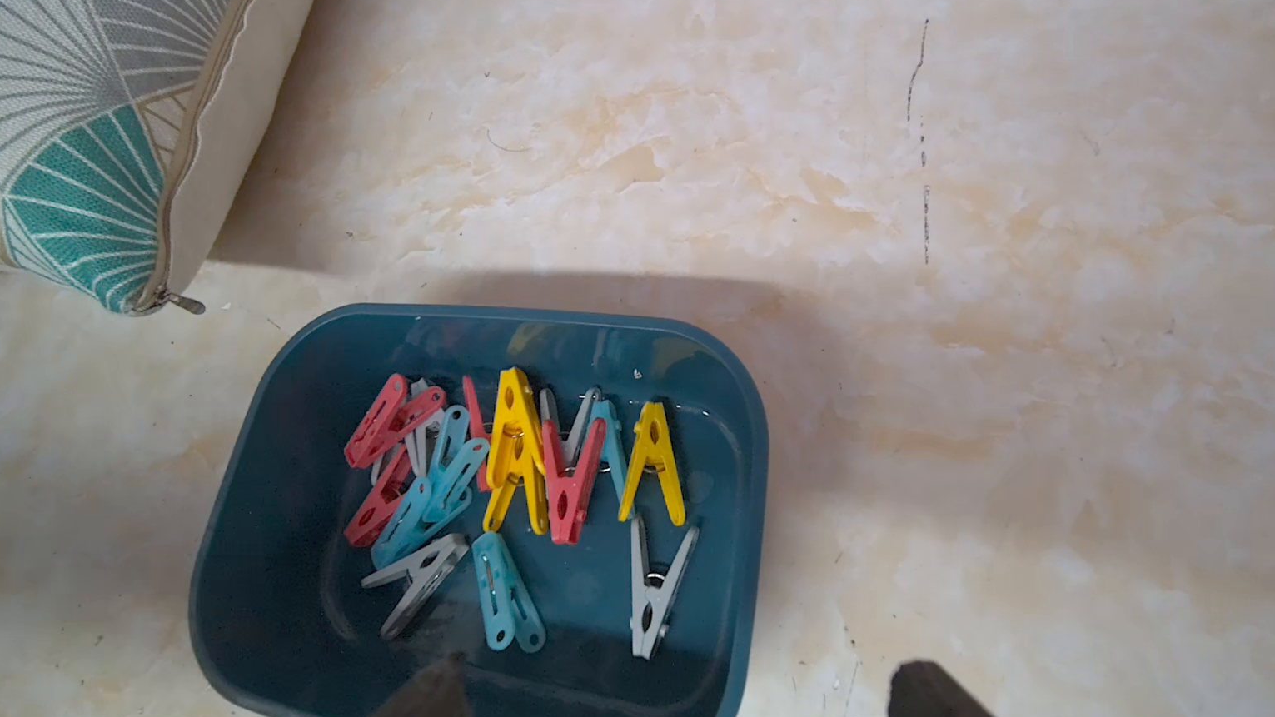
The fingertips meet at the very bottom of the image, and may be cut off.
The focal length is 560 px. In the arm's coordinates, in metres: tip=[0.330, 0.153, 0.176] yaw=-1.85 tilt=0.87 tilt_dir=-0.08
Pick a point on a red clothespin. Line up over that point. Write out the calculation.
Red clothespin: at (566, 489)
Where the gripper would land: (735, 677)
Offset right in the picture ≈ -0.078 m
Offset up in the picture ≈ 0.069 m
Picture right, in the arm's axes = (cos(yaw), sin(yaw)) = (cos(-1.85), sin(-1.85)) = (-0.276, -0.961)
Picture up, in the arm's axes = (-sin(yaw), cos(yaw)) = (0.961, -0.276)
Move = offset right * picture right + offset up * picture up = -0.078 * (-0.276, -0.961) + 0.069 * (0.961, -0.276) = (0.088, 0.056) m
Target = tip + move = (0.330, 0.153) + (0.088, 0.056) = (0.418, 0.209) m
Length of the move = sqrt(0.088^2 + 0.056^2) = 0.104 m
Lined up already (within 0.02 m)? 0.104 >= 0.02, so no
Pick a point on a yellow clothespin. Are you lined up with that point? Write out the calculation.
Yellow clothespin: at (655, 454)
Where the gripper would land: (735, 677)
Offset right in the picture ≈ -0.039 m
Offset up in the picture ≈ 0.086 m
Picture right, in the arm's axes = (cos(yaw), sin(yaw)) = (cos(-1.85), sin(-1.85)) = (-0.276, -0.961)
Picture up, in the arm's axes = (-sin(yaw), cos(yaw)) = (0.961, -0.276)
Move = offset right * picture right + offset up * picture up = -0.039 * (-0.276, -0.961) + 0.086 * (0.961, -0.276) = (0.093, 0.014) m
Target = tip + move = (0.330, 0.153) + (0.093, 0.014) = (0.423, 0.167) m
Length of the move = sqrt(0.093^2 + 0.014^2) = 0.094 m
Lined up (within 0.02 m)? 0.094 >= 0.02, so no
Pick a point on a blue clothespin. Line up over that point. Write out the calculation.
Blue clothespin: at (510, 617)
Where the gripper would land: (735, 677)
Offset right in the picture ≈ -0.107 m
Offset up in the picture ≈ 0.018 m
Picture right, in the arm's axes = (cos(yaw), sin(yaw)) = (cos(-1.85), sin(-1.85)) = (-0.276, -0.961)
Picture up, in the arm's axes = (-sin(yaw), cos(yaw)) = (0.961, -0.276)
Move = offset right * picture right + offset up * picture up = -0.107 * (-0.276, -0.961) + 0.018 * (0.961, -0.276) = (0.047, 0.098) m
Target = tip + move = (0.330, 0.153) + (0.047, 0.098) = (0.377, 0.251) m
Length of the move = sqrt(0.047^2 + 0.098^2) = 0.109 m
Lined up already (within 0.02 m)? 0.109 >= 0.02, so no
